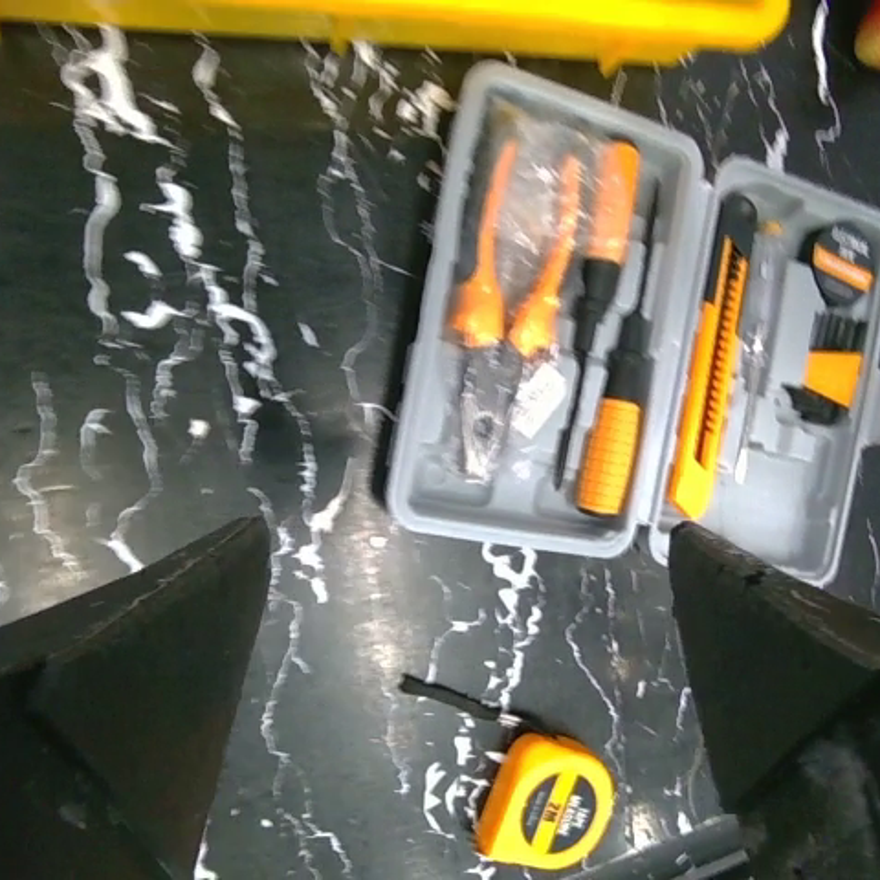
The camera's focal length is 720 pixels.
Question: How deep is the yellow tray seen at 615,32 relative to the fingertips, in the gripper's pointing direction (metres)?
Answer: 0.221

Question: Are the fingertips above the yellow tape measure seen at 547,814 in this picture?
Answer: yes

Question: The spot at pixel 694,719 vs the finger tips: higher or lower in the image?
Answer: lower

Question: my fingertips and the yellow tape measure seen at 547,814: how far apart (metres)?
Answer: 0.245

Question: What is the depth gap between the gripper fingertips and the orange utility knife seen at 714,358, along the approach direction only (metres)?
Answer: 0.179

